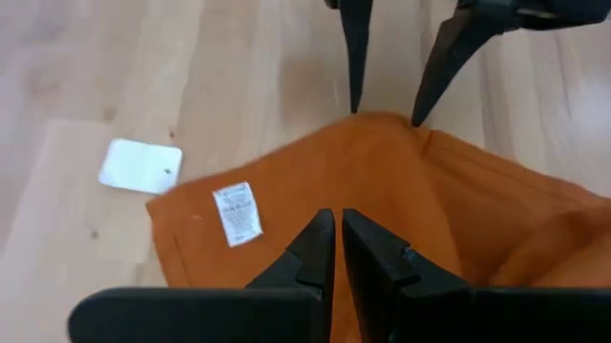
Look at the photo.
(1) If the gripper were to line up with the fabric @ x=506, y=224, would it shift left or right?
Solution: right
(2) How far ahead along the tool axis is the fabric from the TCP? Report lengths in millimeters.
Solution: Close to 94 millimeters.
